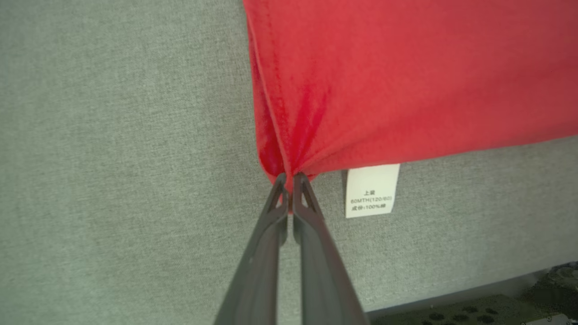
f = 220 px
(1) Ignore everything else; how wide is the white care label?
Solution: roughly 0.027 m
(2) Find the distance between the garment and the camera.
Solution: About 0.117 m from the camera.
(3) Compute the depth of the white care label in camera coordinates.
Solution: It's about 0.119 m away.
(4) Calculate the distance from the white care label at 372,181 to the garment at 398,81.
Solution: Straight line: 0.055 m.
